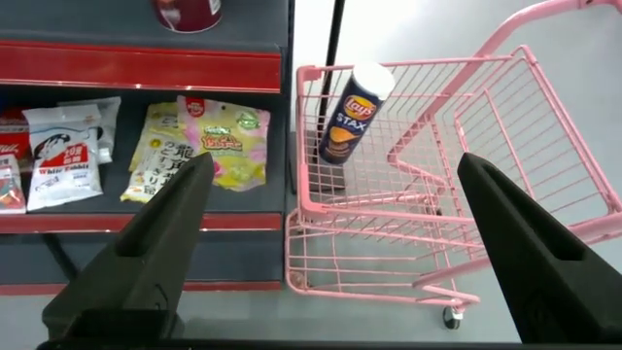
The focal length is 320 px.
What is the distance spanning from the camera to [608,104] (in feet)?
5.94

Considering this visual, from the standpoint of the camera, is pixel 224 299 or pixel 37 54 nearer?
pixel 37 54

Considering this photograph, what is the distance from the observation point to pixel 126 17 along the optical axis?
0.32 meters

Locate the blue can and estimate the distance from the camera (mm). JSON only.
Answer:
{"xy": [352, 115], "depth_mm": 521}

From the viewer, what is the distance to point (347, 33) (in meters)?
1.91

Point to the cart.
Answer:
[298,136]

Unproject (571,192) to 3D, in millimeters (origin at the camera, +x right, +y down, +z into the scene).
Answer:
(1180, 69, 1413)

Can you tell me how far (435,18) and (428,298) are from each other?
1.83 meters

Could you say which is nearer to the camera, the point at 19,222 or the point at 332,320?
the point at 19,222

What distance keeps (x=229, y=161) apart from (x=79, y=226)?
35.1cm

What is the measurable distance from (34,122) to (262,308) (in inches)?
31.77

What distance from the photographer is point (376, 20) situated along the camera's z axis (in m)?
2.00

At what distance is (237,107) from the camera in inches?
22.41

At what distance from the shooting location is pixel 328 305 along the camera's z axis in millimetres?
1088

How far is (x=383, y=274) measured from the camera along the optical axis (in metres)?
1.12

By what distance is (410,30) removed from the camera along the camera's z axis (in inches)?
78.31

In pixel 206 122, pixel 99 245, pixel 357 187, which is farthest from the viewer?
pixel 357 187

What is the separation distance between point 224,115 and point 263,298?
28.80 inches

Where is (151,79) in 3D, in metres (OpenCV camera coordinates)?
(-0.160, -0.100, 0.322)
